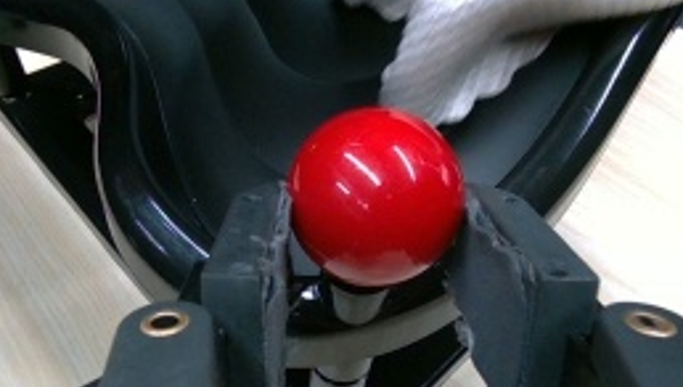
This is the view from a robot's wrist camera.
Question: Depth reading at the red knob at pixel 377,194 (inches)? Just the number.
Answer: 3.2

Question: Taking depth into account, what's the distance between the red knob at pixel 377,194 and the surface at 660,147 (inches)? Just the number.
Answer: 12.5

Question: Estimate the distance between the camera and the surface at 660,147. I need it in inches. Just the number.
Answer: 13.4

